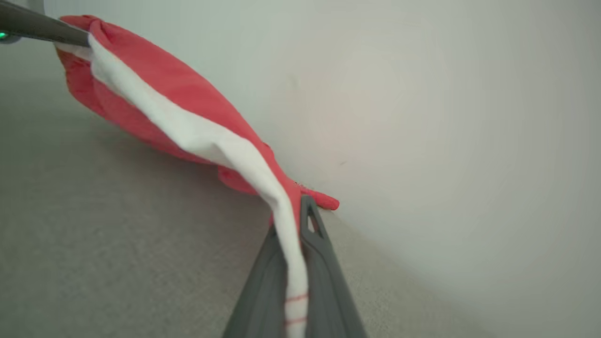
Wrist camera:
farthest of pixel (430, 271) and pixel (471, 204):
pixel (430, 271)
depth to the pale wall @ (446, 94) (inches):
13
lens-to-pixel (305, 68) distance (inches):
18
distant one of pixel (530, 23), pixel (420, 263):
pixel (420, 263)
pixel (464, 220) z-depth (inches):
14
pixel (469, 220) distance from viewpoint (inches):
14
